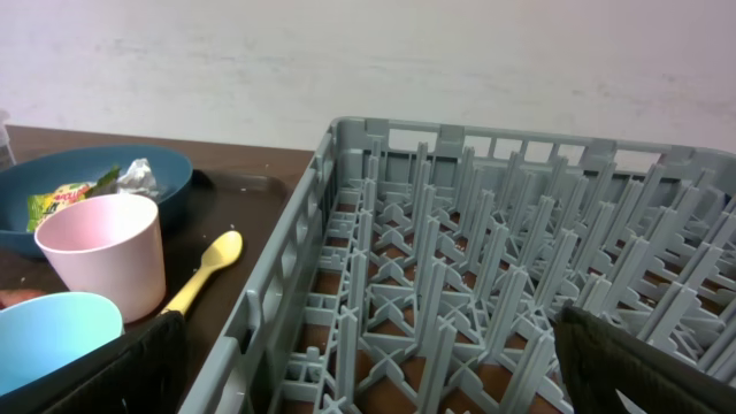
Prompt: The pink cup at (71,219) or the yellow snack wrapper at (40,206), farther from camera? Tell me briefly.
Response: That's the yellow snack wrapper.

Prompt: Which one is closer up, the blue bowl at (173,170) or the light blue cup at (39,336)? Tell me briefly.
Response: The light blue cup is in front.

